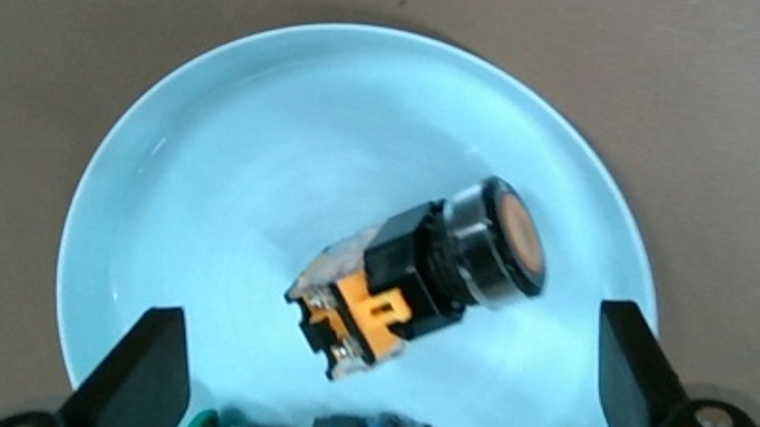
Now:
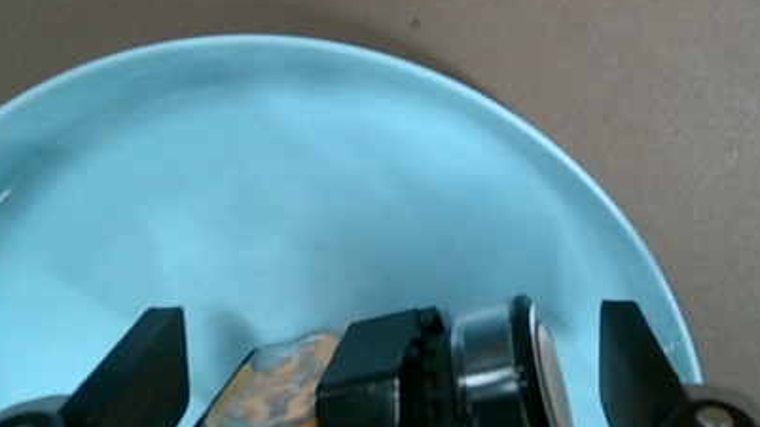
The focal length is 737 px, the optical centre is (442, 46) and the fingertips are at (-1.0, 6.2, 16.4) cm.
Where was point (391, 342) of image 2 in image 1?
[411, 221]
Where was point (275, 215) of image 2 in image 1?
[330, 150]
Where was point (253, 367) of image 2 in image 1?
[327, 254]
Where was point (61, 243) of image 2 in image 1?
[198, 178]
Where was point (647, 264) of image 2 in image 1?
[592, 161]
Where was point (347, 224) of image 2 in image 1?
[378, 150]
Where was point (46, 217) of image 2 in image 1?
[186, 160]
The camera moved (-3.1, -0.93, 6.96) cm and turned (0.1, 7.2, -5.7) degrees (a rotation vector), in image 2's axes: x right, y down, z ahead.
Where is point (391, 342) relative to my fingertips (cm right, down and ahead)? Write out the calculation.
Match in image 1: (411, 221)
Lens distortion: small
Without the rotation = (411, 221) rotated by (-0.1, -7.2, 5.7) degrees = (300, 216)
Shift in y = 216 − 342 = -126 px
Pixels from centre = 216 − 46 = 170 px
Depth = (focal length × move down − pixels from centre × move ahead) / shift = (737 × (-0.93) − 170 × 6.96) / (-126) = (-685.41 − 1183.2) / (-126) = -1868.61 / (-126) = 14.8 cm
Right of the camera = (x − centre x) × depth / focal length = (391 − 442) × 14.8 / 737 = -1.0 cm
Down from the camera = (y − centre y) × depth / focal length = (342 − 46) × 14.8 / 737 = 5.9 cm
Offset = (right, down, depth) − fingertips = (-1.0, 5.9, 14.8) − (-1.0, 6.2, 16.4) = (0.0, -0.3, -1.6) cm
Would the fingertips close on that exact spot? yes
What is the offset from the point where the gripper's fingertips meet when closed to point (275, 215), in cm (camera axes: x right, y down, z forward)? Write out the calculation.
Match in image 1: (330, 150)
Lens distortion: small
Without the rotation = (330, 150) rotated by (-0.1, -7.2, 5.7) degrees = (223, 138)
Shift in y = 138 − 215 = -77 px
Pixels from centre = 138 − 46 = 92 px
Depth = (focal length × move down − pixels from centre × move ahead) / shift = (737 × (-0.93) − 92 × 6.96) / (-77) = (-685.41 − 640.32) / (-77) = -1325.73 / (-77) = 17.2 cm
Right of the camera = (x − centre x) × depth / focal length = (275 − 442) × 17.2 / 737 = -3.9 cm
Down from the camera = (y − centre y) × depth / focal length = (215 − 46) × 17.2 / 737 = 3.9 cm
Offset = (right, down, depth) − fingertips = (-3.9, 3.9, 17.2) − (-1.0, 6.2, 16.4) = (-2.9, -2.3, 0.8) cm
Would the fingertips close on that exact spot? no
